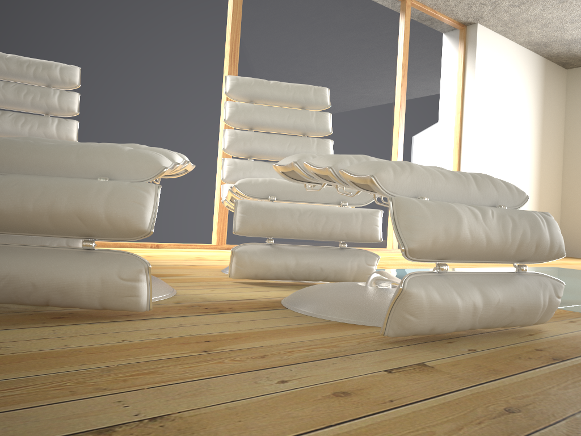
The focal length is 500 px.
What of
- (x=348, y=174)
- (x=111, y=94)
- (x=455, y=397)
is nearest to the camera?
(x=455, y=397)

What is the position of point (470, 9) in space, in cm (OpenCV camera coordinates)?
(179, -193, 502)

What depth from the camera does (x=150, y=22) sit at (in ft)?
10.7

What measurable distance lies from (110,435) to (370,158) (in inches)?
37.4

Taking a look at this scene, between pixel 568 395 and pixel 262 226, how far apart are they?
1.16 meters

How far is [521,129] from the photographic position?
591 cm

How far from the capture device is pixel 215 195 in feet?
11.7

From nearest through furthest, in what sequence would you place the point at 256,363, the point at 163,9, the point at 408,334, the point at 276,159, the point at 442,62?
the point at 256,363
the point at 408,334
the point at 276,159
the point at 163,9
the point at 442,62

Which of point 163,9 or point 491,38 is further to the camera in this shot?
point 491,38

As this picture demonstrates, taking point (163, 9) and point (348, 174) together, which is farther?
point (163, 9)

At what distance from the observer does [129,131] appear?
319 centimetres

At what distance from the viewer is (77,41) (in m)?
3.00

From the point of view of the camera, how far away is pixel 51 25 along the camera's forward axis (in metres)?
2.91

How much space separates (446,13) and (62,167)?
4.87 metres

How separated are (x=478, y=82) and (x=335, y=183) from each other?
457 cm

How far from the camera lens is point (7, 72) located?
7.98ft

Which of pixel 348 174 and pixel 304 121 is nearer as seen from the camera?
pixel 348 174

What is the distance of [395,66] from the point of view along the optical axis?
4.76 meters

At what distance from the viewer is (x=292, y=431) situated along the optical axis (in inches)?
22.3

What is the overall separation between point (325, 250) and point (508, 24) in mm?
4539

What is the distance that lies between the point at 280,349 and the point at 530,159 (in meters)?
5.96

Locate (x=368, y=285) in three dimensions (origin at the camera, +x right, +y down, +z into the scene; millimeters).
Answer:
(223, 237, 1437)

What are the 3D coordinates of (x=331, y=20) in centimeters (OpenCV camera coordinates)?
(34, -154, 424)
